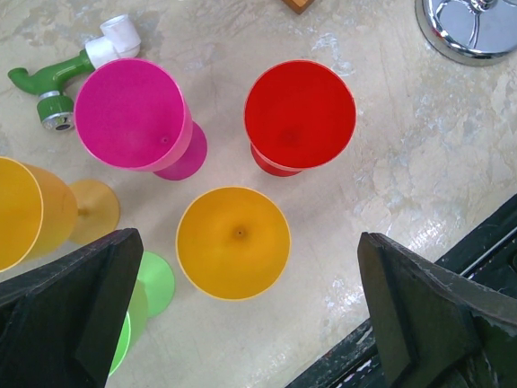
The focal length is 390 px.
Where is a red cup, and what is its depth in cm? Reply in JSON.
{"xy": [301, 104], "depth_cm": 33.3}
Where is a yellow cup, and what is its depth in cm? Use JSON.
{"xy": [7, 212], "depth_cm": 33.2}
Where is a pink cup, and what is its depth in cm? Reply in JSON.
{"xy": [140, 134], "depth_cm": 36.8}
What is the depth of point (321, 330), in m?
0.438
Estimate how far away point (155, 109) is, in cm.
35.8
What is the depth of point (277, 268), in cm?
28.7
